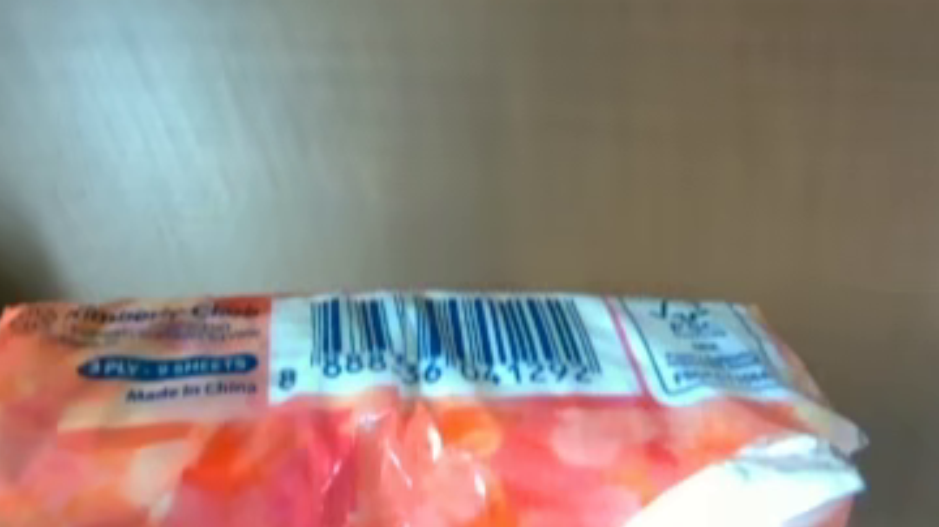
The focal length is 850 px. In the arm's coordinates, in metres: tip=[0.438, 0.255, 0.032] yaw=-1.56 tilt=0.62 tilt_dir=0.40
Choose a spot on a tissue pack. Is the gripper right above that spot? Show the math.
Tissue pack: pixel (379, 483)
Where the gripper would land: (381, 475)
Gap right in the image ≈ 0.010 m
Gap up in the image ≈ 0.008 m
Image right, in the arm's axes = (cos(yaw), sin(yaw)) = (cos(-1.56), sin(-1.56)) = (0.011, -1.000)
Image up, in the arm's axes = (-sin(yaw), cos(yaw)) = (1.000, 0.011)
Move = gap right * image right + gap up * image up = 0.010 * (0.011, -1.000) + 0.008 * (1.000, 0.011) = (0.008, -0.010) m
Goal = tip + move = (0.438, 0.255) + (0.008, -0.010) = (0.446, 0.245) m
Distance to move = sqrt(0.008^2 + (-0.010)^2) = 0.013 m
Lined up (within 0.02 m)? 0.013 < 0.02, so yes
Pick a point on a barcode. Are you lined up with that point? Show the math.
Barcode: pixel (444, 340)
Where the gripper would land: (381, 475)
Gap right in the image ≈ 0.012 m
Gap up in the image ≈ 0.017 m
Image right, in the arm's axes = (cos(yaw), sin(yaw)) = (cos(-1.56), sin(-1.56)) = (0.011, -1.000)
Image up, in the arm's axes = (-sin(yaw), cos(yaw)) = (1.000, 0.011)
Move = gap right * image right + gap up * image up = 0.012 * (0.011, -1.000) + 0.017 * (1.000, 0.011) = (0.017, -0.012) m
Goal = tip + move = (0.438, 0.255) + (0.017, -0.012) = (0.455, 0.243) m
Distance to move = sqrt(0.017^2 + (-0.012)^2) = 0.021 m
Lined up (within 0.02 m)? 0.021 >= 0.02, so no
